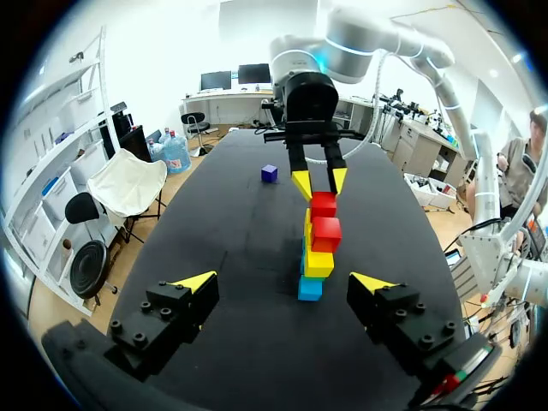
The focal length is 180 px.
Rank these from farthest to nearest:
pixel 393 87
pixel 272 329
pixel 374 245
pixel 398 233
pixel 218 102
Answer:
pixel 218 102
pixel 393 87
pixel 398 233
pixel 374 245
pixel 272 329

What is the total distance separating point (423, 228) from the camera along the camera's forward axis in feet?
1.194

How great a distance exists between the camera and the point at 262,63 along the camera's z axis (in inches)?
85.87

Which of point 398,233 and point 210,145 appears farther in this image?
point 210,145

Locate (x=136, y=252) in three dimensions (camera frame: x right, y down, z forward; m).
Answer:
(-1.145, 0.337, 1.045)

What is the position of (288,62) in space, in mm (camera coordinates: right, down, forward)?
(10, -255, 238)

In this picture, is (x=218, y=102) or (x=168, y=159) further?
(x=218, y=102)

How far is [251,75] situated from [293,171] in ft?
9.922

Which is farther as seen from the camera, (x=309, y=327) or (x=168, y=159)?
(x=168, y=159)

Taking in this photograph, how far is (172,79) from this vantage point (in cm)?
177.8

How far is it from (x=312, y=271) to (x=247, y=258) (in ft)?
0.442

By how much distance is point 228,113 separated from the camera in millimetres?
3003

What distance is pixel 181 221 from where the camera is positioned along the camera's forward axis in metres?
0.347

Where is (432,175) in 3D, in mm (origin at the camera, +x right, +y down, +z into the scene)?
(1933, -428, 1687)

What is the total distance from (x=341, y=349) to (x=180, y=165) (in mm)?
2172

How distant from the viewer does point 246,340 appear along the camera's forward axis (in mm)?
197

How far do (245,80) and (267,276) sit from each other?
311.3 centimetres

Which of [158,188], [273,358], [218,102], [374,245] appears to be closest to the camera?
[273,358]

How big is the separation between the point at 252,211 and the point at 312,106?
0.245 meters

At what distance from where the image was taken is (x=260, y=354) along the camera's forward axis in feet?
0.600

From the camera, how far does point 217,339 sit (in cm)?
19.3

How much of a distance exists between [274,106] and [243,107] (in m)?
3.230

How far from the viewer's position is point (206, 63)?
7.314 feet
